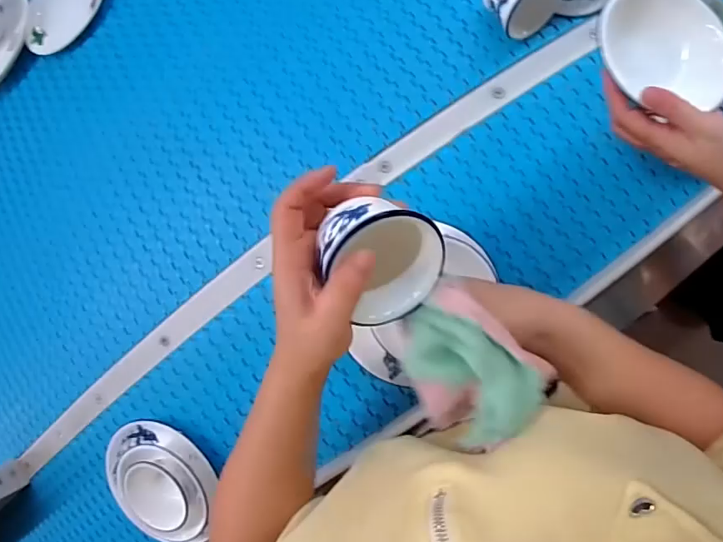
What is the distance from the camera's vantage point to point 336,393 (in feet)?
1.659

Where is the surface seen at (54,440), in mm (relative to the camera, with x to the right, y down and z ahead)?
(-419, 219, 570)

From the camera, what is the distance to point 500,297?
1.058ft

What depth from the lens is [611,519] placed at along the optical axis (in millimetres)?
196

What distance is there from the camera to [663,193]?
45.8 centimetres

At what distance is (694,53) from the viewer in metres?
0.313

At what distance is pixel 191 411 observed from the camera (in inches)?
21.07

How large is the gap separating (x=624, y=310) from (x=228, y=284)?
420 millimetres

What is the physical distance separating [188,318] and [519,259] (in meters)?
0.346

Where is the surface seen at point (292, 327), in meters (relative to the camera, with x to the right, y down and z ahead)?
(-0.042, 0.034, 0.307)

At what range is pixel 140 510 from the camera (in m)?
0.482

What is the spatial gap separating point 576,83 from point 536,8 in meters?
0.089

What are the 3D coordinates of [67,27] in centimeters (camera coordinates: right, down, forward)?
(-40.1, -30.5, 53.9)

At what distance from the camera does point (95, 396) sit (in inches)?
21.90

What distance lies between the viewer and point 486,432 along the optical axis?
0.303 metres
